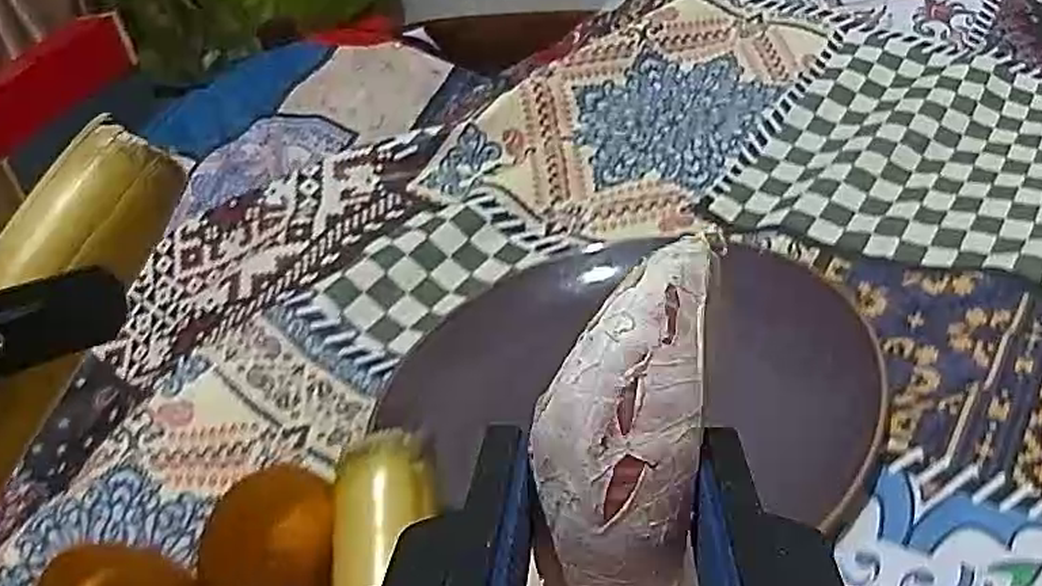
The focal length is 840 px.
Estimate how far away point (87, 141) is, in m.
0.185
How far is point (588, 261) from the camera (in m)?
0.375
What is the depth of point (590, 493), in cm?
10.6
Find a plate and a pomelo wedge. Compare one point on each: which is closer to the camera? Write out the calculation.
Plate: at (786, 385), depth ≈ 29.9 cm
Pomelo wedge: at (632, 442), depth ≈ 10.6 cm
Depths: 10.6 < 29.9
Answer: pomelo wedge
